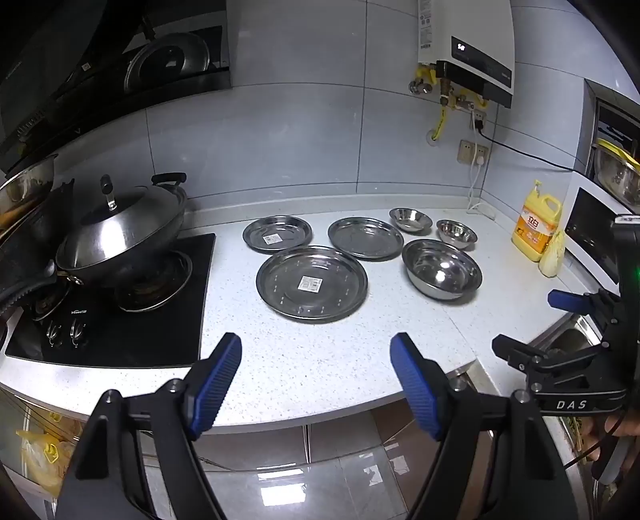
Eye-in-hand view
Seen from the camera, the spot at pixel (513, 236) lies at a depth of 63 centimeters.
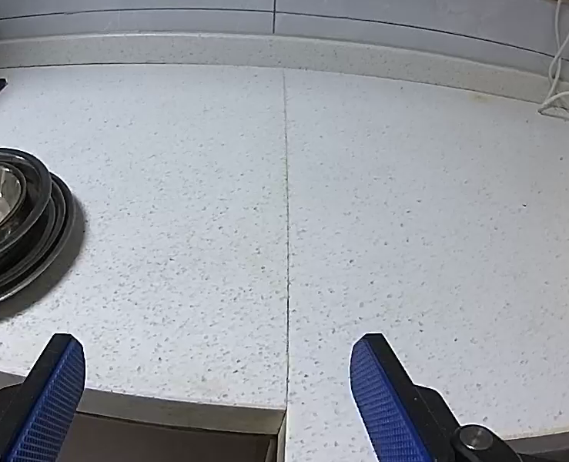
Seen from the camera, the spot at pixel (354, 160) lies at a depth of 52 centimeters.
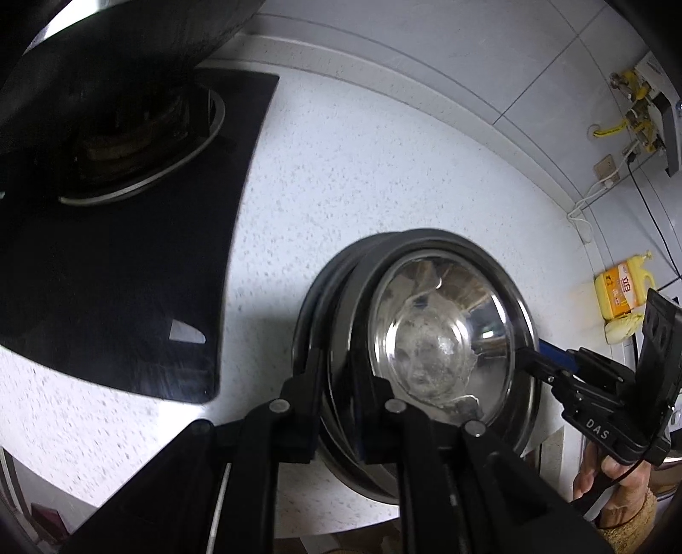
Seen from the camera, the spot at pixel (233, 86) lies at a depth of 24 centimeters.
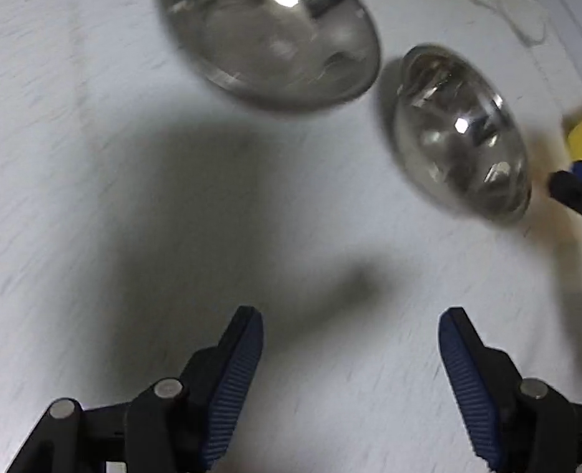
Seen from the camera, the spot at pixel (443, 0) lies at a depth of 32 centimeters.
